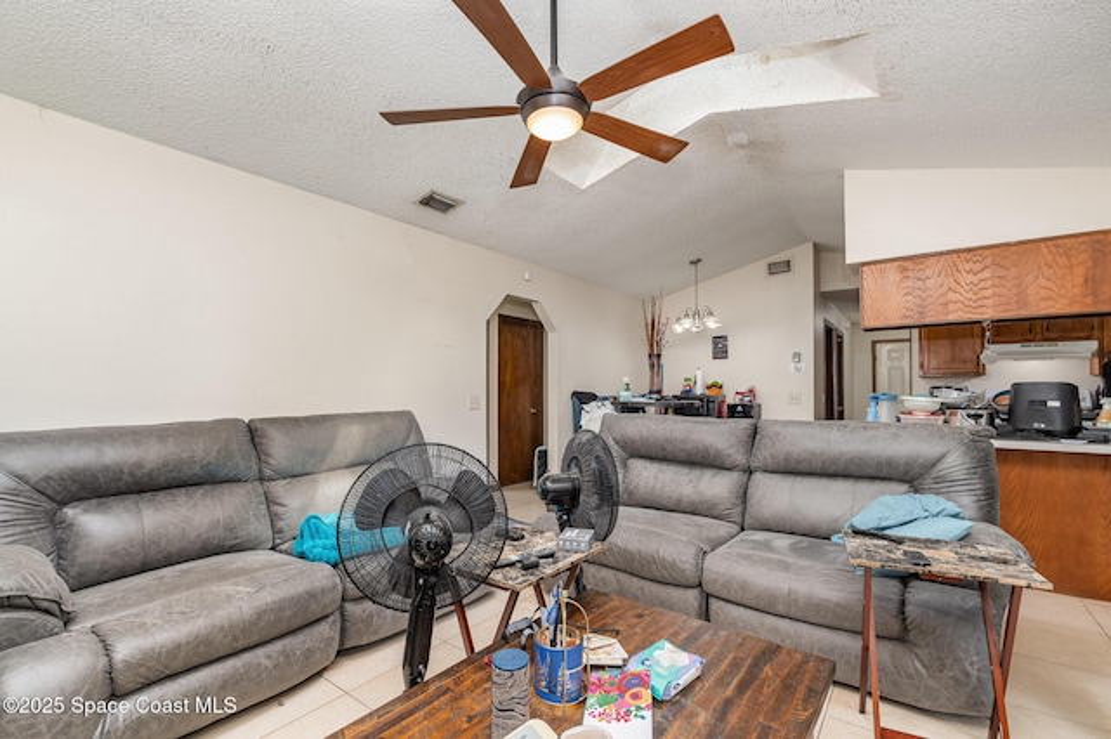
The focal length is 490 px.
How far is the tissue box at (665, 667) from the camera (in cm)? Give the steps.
Edge pixels: (654, 699), (699, 656)
True size ≈ 16.9 cm
Apparent size = √((699 - 654)² + (699 - 656)²) = 62 px
Distance from the camera = focal length · true size / apparent size = 490 · 16.9 / 62 = 133.6 cm
